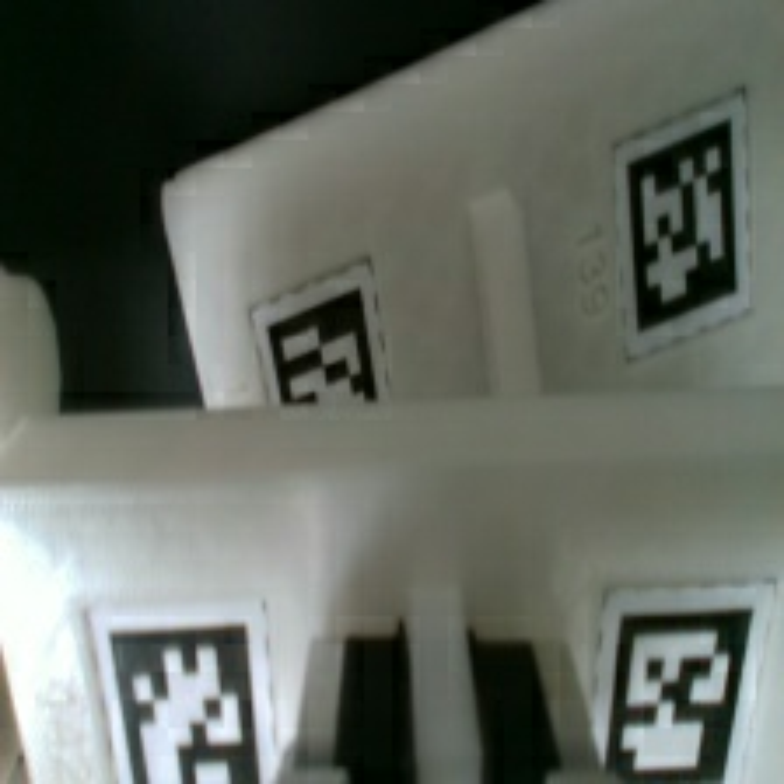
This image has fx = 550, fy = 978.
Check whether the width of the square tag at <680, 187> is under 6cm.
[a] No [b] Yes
[b]

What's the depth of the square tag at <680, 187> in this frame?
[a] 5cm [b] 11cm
[b]

